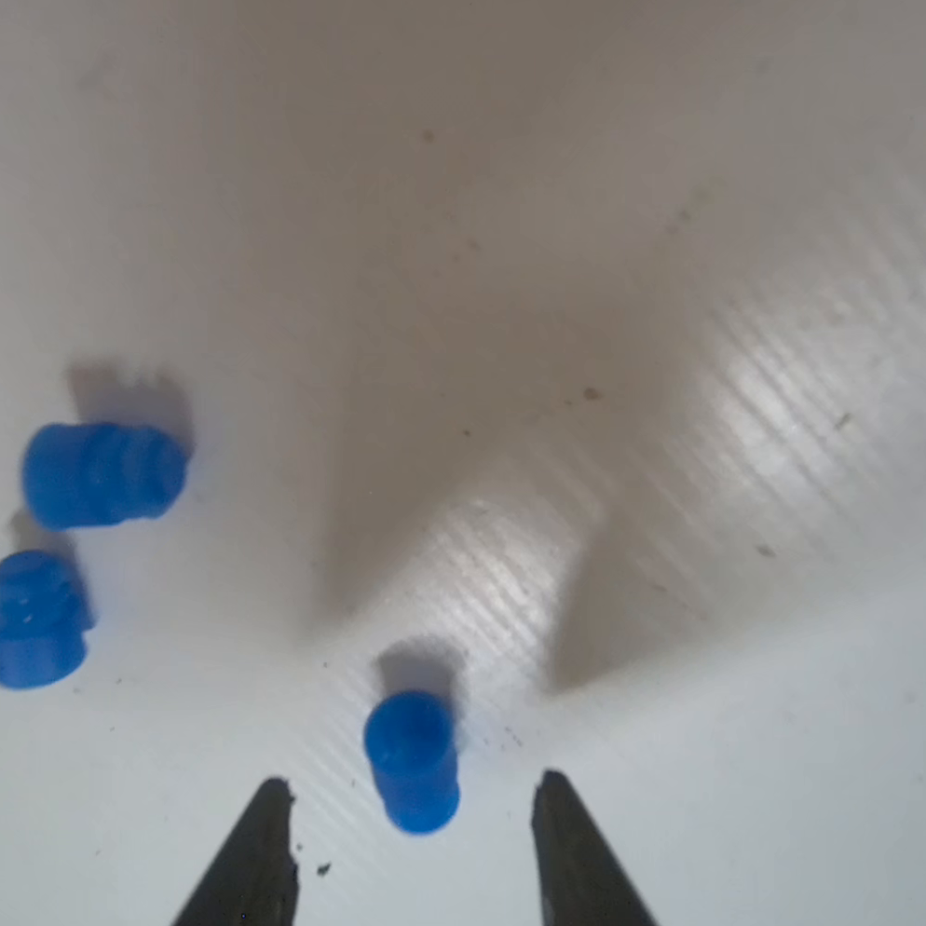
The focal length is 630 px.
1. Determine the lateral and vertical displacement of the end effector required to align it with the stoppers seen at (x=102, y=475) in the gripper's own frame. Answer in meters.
left: 0.046 m, then up: 0.042 m
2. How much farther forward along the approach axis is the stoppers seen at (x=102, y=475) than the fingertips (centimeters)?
2.1 cm
